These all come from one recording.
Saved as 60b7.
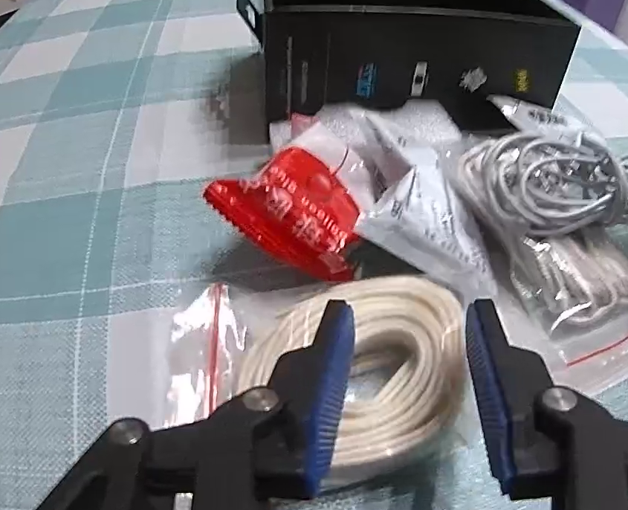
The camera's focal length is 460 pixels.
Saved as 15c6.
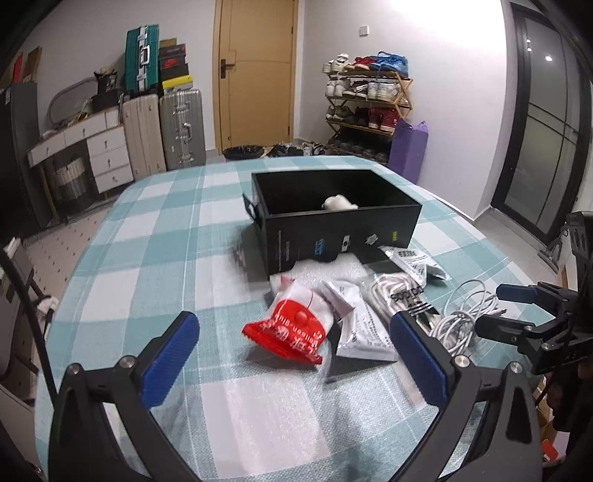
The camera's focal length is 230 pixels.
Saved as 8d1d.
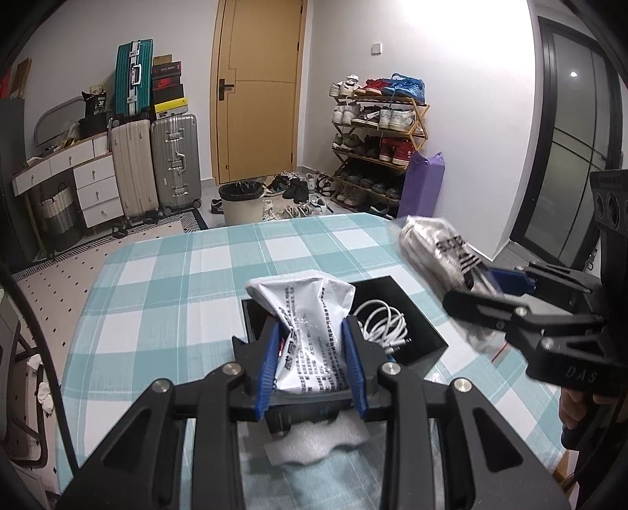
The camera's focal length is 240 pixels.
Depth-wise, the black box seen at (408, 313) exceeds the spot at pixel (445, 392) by 7.2 in.
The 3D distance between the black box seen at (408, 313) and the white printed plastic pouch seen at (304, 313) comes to 6.7 in.
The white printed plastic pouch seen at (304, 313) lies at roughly 4.9 in from the camera.
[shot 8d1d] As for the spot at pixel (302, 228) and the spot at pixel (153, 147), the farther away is the spot at pixel (153, 147).
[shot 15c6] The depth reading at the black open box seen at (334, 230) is 8.4 in.
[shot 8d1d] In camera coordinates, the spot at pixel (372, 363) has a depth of 3.3 in.
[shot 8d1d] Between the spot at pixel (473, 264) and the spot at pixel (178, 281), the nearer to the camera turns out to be the spot at pixel (473, 264).
